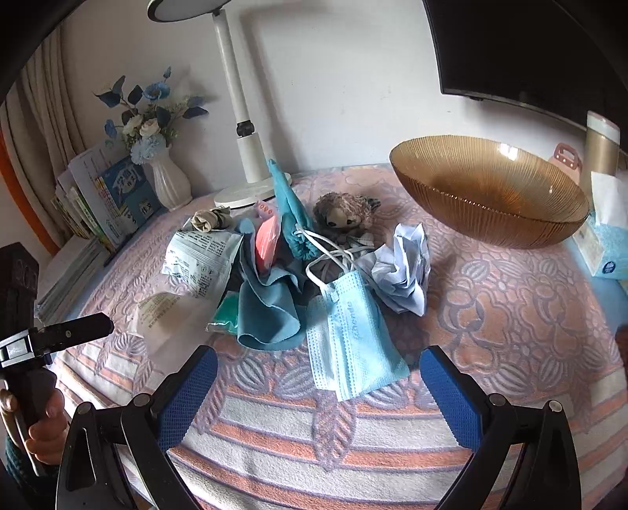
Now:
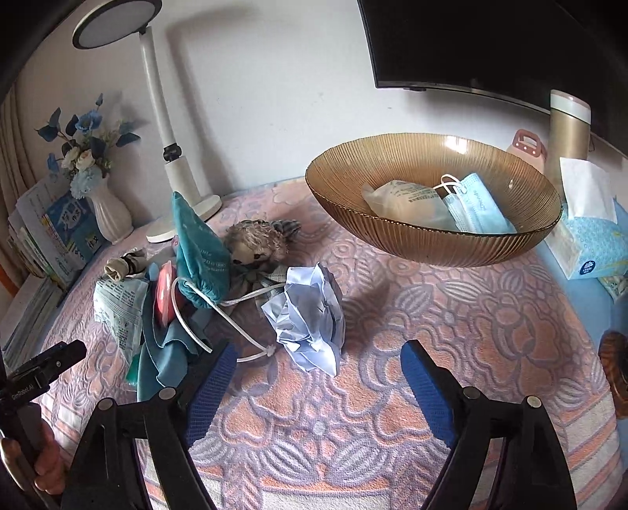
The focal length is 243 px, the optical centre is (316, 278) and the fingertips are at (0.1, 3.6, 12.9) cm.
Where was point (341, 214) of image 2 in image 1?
[421, 191]
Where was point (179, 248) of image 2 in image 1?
[285, 204]
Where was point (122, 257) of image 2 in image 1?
[211, 211]
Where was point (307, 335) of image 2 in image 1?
[403, 280]
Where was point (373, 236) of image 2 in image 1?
[447, 212]
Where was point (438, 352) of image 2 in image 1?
[495, 309]
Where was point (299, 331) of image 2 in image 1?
[397, 277]
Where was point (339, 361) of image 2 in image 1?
[425, 305]
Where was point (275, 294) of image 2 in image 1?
[365, 253]
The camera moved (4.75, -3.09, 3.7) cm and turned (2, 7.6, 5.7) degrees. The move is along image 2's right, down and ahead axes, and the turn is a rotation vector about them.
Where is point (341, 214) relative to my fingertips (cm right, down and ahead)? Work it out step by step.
In image 1: (421, 191)
Lens distortion: too large to triangulate
Depth ≈ 16.6 cm
Right of the camera ≈ 1.8 cm
Down from the camera ≈ -4.5 cm
Offset = (right, down, depth) - fingertips = (1.8, -4.5, 16.6) - (0.1, 3.6, 12.9) = (1.7, -8.1, 3.7) cm
Between the fingers? no
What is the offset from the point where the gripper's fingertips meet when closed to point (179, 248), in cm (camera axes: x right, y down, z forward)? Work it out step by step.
In image 1: (285, 204)
Lens distortion: too large to triangulate
Depth ≈ 16.8 cm
Right of the camera ≈ -10.8 cm
Down from the camera ≈ -2.3 cm
Offset = (right, down, depth) - fingertips = (-10.8, -2.3, 16.8) - (0.1, 3.6, 12.9) = (-10.9, -5.9, 3.9) cm
Between the fingers? no
